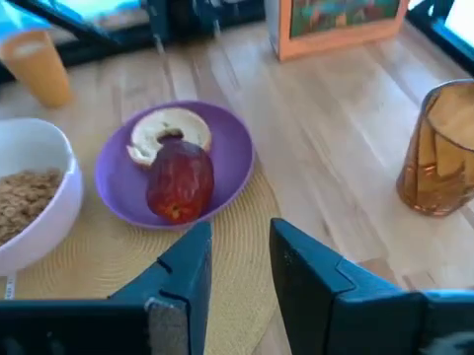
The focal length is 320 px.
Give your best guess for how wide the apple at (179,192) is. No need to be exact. 7 cm
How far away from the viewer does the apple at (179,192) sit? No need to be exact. 31 cm
